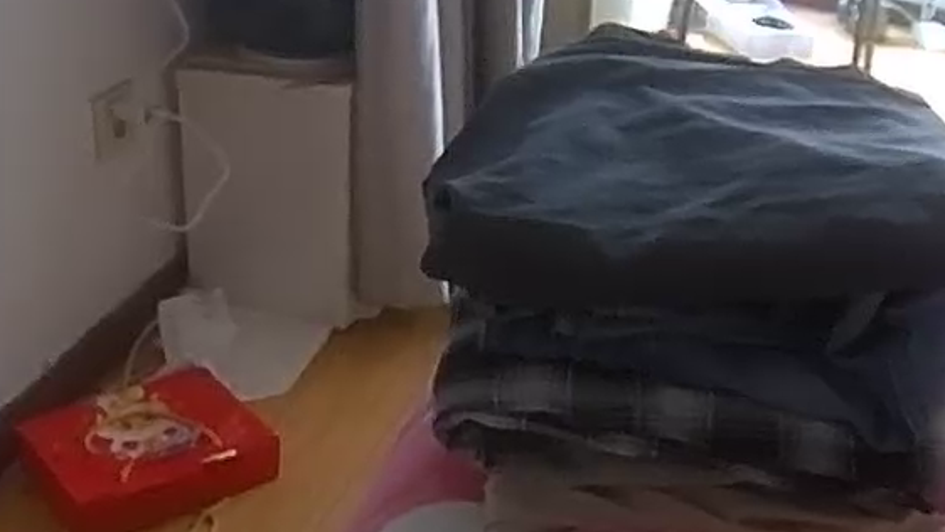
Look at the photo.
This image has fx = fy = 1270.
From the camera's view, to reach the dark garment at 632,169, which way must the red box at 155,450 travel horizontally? right
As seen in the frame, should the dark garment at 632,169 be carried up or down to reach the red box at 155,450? down
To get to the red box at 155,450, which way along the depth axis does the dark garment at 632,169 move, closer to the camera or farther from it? farther
